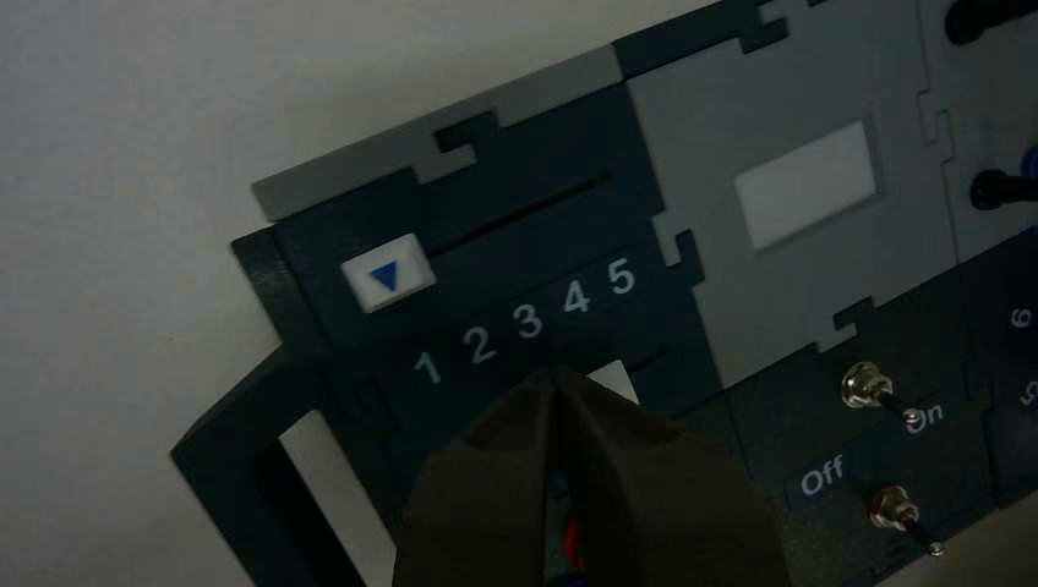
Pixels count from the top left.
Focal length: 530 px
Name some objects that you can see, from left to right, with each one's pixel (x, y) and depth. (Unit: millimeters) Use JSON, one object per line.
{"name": "metal toggle switch", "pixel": [864, 385], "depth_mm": 179}
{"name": "metal toggle switch", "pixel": [891, 506], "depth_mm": 192}

